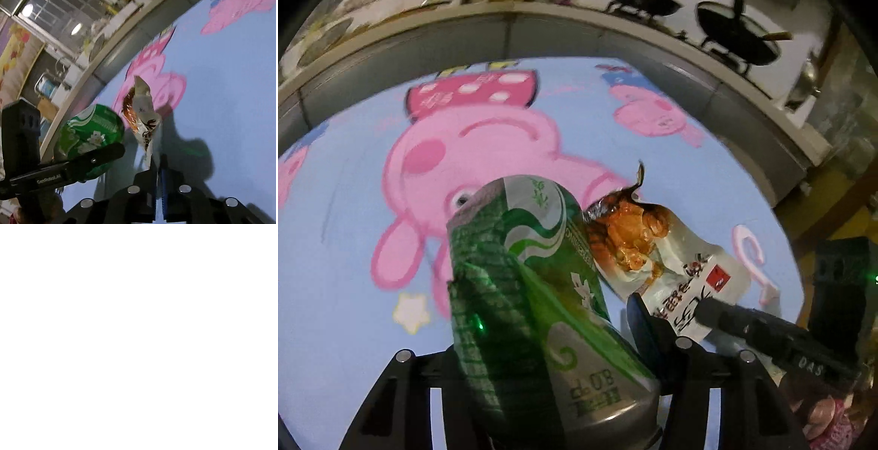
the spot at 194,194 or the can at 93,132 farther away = can at 93,132
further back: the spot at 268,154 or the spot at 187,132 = spot at 187,132
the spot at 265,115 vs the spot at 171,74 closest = spot at 265,115
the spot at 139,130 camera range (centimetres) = 12.5
